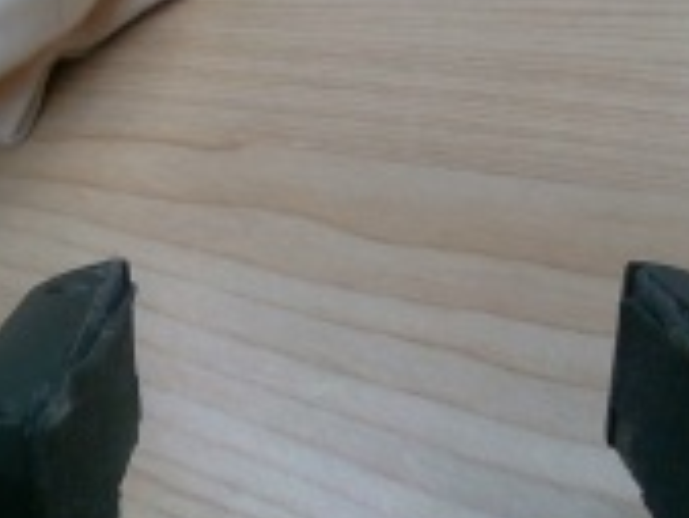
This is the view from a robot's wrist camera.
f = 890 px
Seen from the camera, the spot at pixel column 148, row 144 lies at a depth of 20.2 cm.
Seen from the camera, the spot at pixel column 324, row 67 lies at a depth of 20.3 cm.
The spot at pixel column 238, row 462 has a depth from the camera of 14.7 cm.
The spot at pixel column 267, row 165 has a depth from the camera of 18.8 cm.
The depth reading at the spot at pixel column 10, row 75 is 21.0 cm.
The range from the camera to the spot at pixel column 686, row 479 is 8.6 cm.
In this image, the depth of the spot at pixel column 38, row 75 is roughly 21.7 cm.
